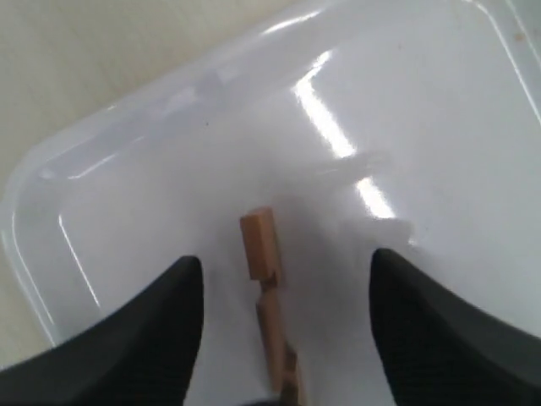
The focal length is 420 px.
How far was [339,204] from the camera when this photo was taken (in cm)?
14.0

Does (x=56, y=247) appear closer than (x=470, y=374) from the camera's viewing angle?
No

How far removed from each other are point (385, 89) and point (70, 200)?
115 mm

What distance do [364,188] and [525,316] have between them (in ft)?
0.219

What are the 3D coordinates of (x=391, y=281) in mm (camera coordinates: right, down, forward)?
(29, 23, 100)

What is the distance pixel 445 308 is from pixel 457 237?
0.061 meters

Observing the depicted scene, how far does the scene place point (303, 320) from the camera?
144 millimetres

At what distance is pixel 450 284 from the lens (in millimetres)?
139

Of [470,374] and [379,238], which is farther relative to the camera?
[379,238]

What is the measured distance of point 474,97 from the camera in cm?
13.5

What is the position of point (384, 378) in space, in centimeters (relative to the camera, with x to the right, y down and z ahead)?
(3.9, 6.5, 14.3)

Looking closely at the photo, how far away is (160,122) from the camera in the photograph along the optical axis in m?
0.144

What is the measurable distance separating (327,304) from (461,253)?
47 millimetres

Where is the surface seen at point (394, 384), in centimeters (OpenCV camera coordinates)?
(3.0, 4.8, 10.3)

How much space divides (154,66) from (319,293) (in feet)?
0.317

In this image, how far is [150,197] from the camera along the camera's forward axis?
0.146 metres

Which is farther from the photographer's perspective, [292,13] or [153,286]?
[292,13]

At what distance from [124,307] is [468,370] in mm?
65

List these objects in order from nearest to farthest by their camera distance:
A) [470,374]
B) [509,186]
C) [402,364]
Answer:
[470,374], [402,364], [509,186]

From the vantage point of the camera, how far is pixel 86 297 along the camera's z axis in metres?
0.149

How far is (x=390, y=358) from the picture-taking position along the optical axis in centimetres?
10.3

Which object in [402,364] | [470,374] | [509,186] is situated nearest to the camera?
[470,374]

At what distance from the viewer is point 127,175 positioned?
146 mm
